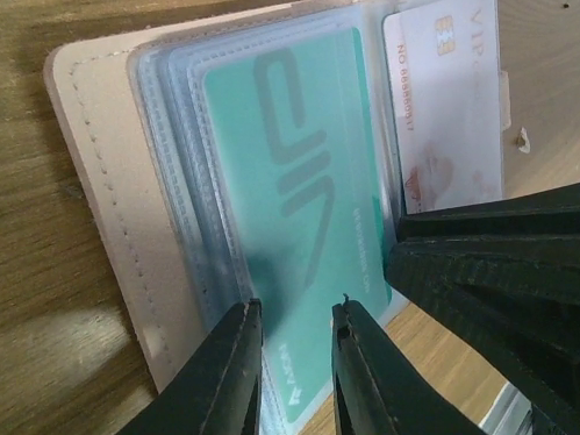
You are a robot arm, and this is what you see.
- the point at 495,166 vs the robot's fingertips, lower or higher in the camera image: Higher.
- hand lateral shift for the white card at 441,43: 5 centimeters right.
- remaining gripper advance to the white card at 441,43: 7 centimeters.
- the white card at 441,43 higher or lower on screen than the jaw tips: Higher.
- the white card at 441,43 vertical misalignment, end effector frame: 5 centimeters up.
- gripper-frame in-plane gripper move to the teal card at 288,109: 0 centimeters left / 4 centimeters up.
